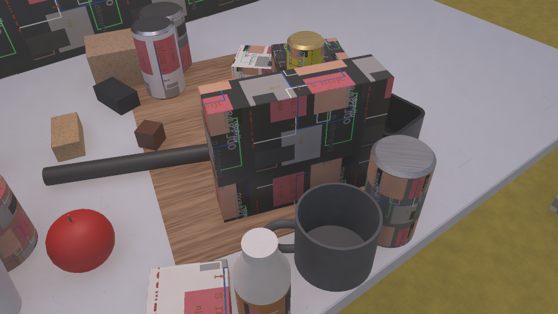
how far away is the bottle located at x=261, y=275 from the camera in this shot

That's 34.9 centimetres.

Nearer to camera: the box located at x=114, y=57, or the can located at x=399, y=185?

I'd say the can.

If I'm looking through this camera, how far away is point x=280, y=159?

The camera is 48.6 centimetres from point x=280, y=159.

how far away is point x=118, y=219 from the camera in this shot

About 53.7 centimetres from the camera.

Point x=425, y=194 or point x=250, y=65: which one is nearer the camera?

Point x=425, y=194.

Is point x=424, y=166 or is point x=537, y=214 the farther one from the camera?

Point x=537, y=214, by depth.

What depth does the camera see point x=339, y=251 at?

I'd say 41.0 centimetres.

